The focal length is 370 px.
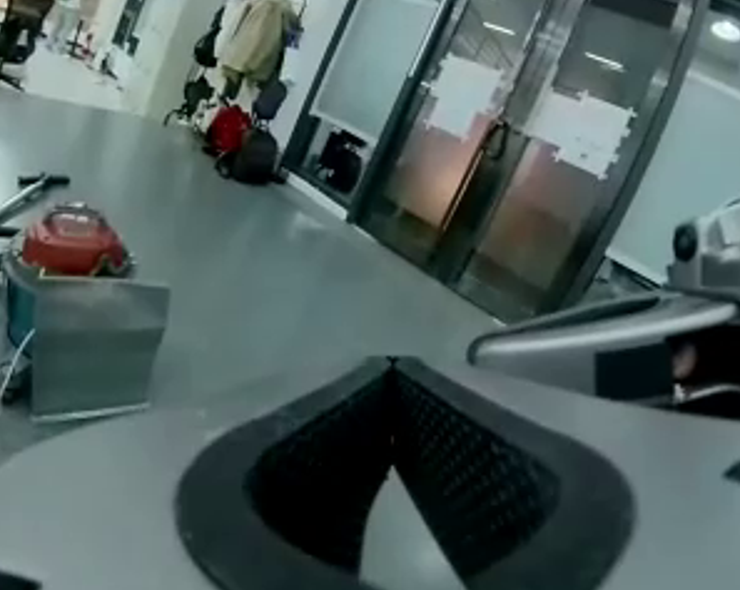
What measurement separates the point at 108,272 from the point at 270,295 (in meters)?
0.97

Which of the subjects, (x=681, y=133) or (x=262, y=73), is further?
(x=262, y=73)

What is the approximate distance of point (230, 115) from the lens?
270.1cm

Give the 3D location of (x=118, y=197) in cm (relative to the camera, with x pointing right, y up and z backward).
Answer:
(-134.6, 43.5, -176.9)

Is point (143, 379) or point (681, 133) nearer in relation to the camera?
point (143, 379)

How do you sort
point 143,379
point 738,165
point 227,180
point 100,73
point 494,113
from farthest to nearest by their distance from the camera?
point 100,73, point 227,180, point 494,113, point 738,165, point 143,379

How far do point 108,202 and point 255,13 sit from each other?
6.062 feet

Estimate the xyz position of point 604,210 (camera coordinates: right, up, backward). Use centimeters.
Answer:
(140.3, 43.3, -199.3)

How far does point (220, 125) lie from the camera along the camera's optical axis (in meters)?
2.69

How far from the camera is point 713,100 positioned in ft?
4.87

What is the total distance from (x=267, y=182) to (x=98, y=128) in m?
1.43

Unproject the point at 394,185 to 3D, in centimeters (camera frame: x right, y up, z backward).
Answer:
(18.8, 81.8, -276.1)

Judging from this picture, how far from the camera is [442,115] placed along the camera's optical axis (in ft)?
7.95

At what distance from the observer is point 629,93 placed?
5.691 ft

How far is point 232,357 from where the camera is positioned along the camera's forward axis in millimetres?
1328

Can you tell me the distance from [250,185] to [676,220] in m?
2.94

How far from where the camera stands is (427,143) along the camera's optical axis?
8.315ft

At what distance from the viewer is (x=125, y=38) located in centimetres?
516.7

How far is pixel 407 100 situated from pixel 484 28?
0.79m

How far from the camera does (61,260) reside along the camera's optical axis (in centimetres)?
69.8

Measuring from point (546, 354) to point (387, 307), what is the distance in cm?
197.4

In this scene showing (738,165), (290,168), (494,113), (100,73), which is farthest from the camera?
(100,73)
